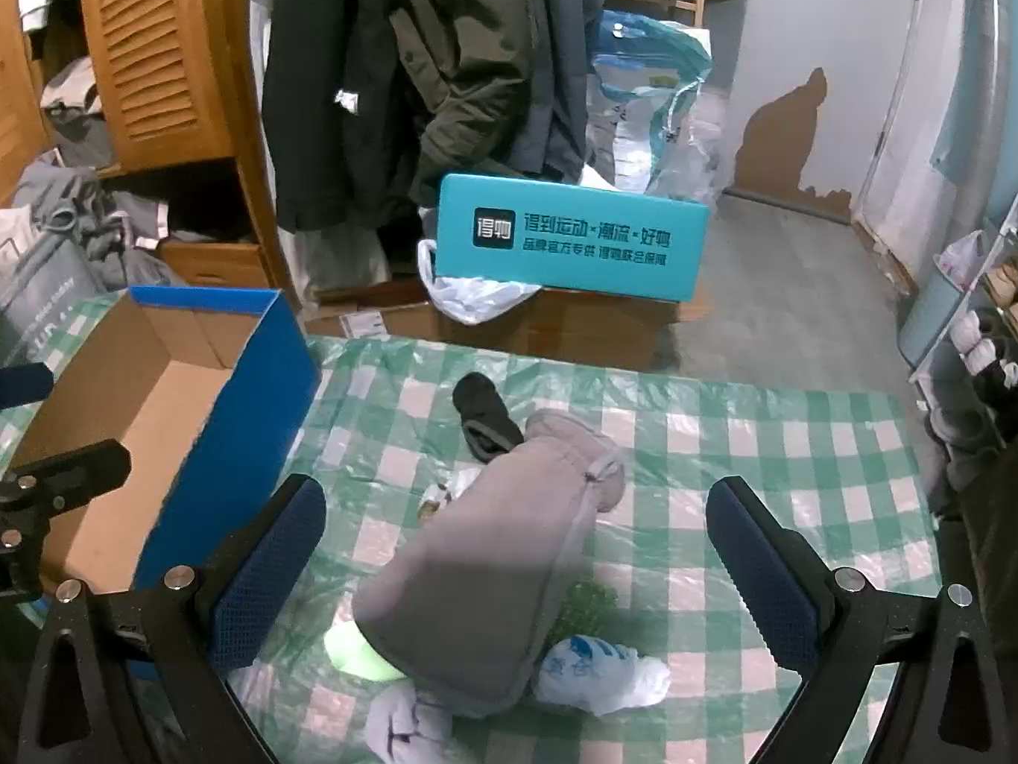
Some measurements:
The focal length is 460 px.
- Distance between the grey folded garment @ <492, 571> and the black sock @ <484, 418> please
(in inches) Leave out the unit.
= 4.9
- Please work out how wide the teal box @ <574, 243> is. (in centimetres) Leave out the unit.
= 13.3
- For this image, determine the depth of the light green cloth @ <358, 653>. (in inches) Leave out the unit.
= 9.5
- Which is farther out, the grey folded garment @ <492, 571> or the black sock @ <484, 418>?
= black sock
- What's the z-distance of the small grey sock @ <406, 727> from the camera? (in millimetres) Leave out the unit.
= 195
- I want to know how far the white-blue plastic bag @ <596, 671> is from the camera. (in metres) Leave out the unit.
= 0.214
